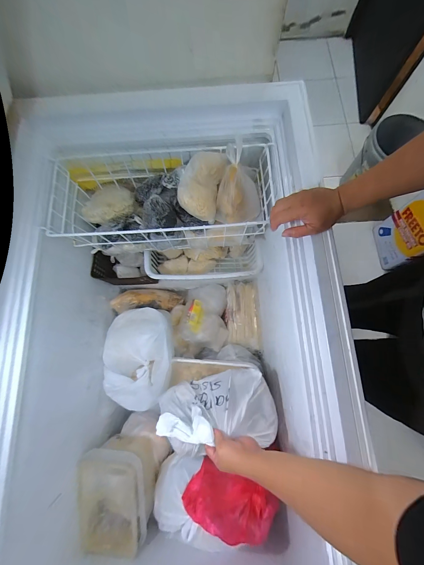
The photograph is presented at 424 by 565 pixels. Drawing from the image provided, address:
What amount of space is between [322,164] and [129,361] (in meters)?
1.557

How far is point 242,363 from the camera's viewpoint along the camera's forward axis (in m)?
0.712

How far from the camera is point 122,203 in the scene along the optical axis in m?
0.656

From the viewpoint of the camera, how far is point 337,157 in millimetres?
1499

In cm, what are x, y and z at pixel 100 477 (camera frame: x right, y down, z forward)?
(-28.3, 49.4, 61.3)

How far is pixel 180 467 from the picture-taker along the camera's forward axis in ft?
2.108

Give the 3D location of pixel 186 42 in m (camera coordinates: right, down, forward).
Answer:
(-0.063, -0.593, 0.595)

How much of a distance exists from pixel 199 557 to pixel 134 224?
2.687 ft

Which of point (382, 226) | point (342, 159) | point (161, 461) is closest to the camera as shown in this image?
point (161, 461)

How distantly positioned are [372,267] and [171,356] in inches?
42.42

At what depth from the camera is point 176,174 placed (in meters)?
0.607

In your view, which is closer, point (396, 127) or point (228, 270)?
point (228, 270)

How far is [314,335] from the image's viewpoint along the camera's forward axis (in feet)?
1.431

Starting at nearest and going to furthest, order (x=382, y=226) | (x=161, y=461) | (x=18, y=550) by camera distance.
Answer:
(x=18, y=550)
(x=161, y=461)
(x=382, y=226)

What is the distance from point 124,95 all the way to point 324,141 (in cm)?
145.1

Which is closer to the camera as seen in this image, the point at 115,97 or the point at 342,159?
the point at 115,97

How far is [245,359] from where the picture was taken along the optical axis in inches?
30.11

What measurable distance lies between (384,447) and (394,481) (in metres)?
0.321

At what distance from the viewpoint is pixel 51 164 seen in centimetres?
56.7

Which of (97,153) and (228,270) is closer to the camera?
(97,153)

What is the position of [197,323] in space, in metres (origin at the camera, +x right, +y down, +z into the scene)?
(-0.049, 0.140, 0.817)

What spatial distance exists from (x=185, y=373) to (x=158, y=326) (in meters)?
0.166

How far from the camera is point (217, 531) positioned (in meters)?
0.584
